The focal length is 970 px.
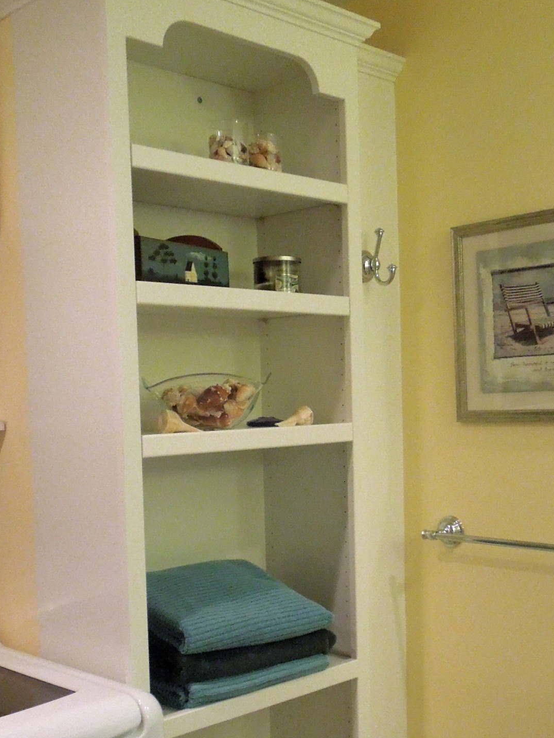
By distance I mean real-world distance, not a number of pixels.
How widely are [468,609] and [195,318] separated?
87cm

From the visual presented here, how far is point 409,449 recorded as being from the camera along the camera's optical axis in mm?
2234

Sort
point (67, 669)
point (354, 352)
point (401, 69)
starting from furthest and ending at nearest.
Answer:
point (401, 69)
point (354, 352)
point (67, 669)

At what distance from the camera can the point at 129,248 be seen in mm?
1570

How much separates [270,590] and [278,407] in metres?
0.43

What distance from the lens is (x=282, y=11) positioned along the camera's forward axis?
1.83 m

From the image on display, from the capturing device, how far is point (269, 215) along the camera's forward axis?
2.13 m

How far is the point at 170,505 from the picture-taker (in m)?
2.00

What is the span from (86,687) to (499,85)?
4.78 ft

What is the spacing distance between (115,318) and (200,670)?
2.05 feet

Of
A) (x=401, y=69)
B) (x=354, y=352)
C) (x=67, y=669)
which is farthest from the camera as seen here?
(x=401, y=69)

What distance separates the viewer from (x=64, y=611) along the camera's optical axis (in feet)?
5.46

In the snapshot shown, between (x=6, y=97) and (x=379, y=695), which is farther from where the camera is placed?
(x=379, y=695)

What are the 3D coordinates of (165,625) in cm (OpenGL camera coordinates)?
(-20, -45, -168)

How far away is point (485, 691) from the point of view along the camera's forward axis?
205cm

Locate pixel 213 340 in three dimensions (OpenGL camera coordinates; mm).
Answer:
(-136, 59, -2090)

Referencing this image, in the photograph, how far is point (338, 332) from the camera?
1.95m

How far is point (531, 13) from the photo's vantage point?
79.7 inches

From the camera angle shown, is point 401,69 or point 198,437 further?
point 401,69

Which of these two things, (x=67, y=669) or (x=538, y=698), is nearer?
(x=67, y=669)

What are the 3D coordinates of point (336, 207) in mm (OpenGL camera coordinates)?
(118, 317, -1958)

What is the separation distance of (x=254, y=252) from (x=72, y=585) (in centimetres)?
88

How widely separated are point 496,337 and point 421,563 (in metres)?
0.55
